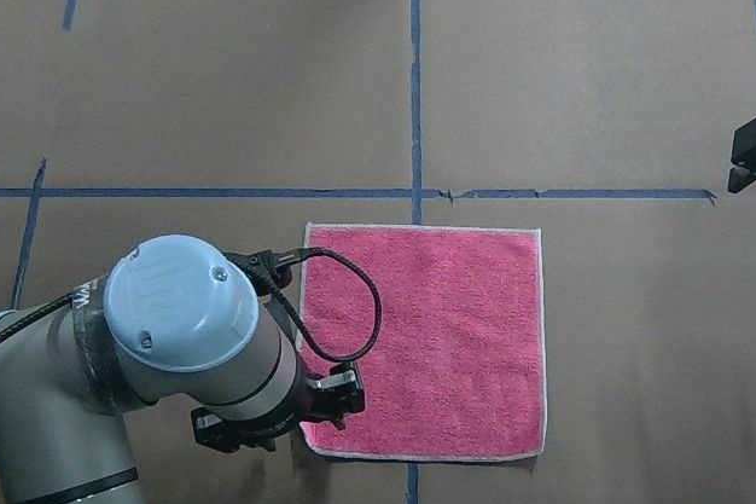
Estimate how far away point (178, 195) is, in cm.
89.7
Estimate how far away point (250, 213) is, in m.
0.890
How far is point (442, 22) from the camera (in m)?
0.978
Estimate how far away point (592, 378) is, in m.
0.829
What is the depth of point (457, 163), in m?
0.910
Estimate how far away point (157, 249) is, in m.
0.479
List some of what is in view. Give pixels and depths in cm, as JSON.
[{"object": "pink towel with white hem", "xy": [453, 368], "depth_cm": 82.9}]
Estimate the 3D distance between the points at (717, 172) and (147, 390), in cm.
65.5
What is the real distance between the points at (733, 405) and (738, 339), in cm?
6.9
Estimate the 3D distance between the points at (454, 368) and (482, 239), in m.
0.141
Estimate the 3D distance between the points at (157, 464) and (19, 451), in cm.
31.9
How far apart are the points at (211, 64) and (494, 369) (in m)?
0.468
